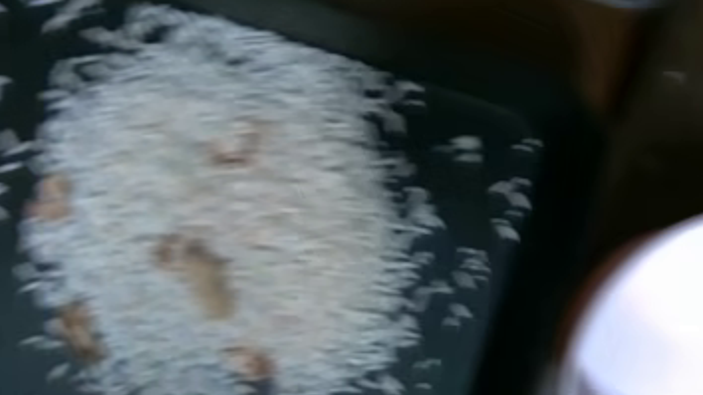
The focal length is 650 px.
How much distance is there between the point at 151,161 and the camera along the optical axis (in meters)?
0.230

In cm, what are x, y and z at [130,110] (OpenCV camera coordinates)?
(-7.3, -2.9, 22.9)

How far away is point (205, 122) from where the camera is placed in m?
0.229

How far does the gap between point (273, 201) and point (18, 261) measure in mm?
90

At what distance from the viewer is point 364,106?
0.750 ft

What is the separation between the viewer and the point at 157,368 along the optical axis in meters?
0.237

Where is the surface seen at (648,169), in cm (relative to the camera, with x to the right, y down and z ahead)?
(11.0, -1.1, 22.8)

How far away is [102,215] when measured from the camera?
0.232 meters

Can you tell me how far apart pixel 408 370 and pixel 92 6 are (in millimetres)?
165

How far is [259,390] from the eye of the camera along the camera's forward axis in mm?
237

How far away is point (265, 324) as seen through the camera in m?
0.233

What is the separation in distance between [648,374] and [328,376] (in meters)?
0.121

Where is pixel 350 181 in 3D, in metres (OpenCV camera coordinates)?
(0.000, -0.005, 0.229)

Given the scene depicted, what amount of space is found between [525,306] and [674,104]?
9.2 centimetres

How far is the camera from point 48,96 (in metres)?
0.230

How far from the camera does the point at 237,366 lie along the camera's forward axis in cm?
23.6

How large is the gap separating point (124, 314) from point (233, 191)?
0.192 ft

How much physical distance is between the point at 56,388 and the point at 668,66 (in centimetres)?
24.8
